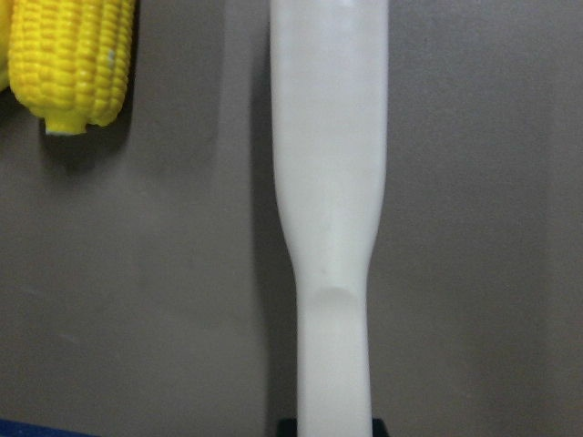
**Question:** I'd like the distance from the camera to pixel (147, 185). Round it. Write numbers in words.
**Answer:** Twenty-three centimetres.

**Question:** From this vantage point, how far off is pixel (118, 239)? Round it. Write numbers in words.
**Answer:** Twenty-three centimetres.

**Question:** Pixel (66, 58) is how far from the camera? Round it. Write numbers in words.
**Answer:** Nineteen centimetres.

**Question:** What's the camera's distance to pixel (178, 334)? Round it. Write numbers in words.
**Answer:** Twenty-three centimetres.

**Question:** Along the viewing direction, how far away is pixel (576, 155)? Round it. Write numbers in words.
**Answer:** Twenty centimetres.

**Question:** Could you work out the distance between pixel (118, 239) and pixel (576, 155)? Round it. Write numbers in words.
**Answer:** Twenty-four centimetres.

**Question:** From where this photo was taken, how far away is pixel (254, 73)? Round it. Write numbers in words.
**Answer:** Twenty-two centimetres.

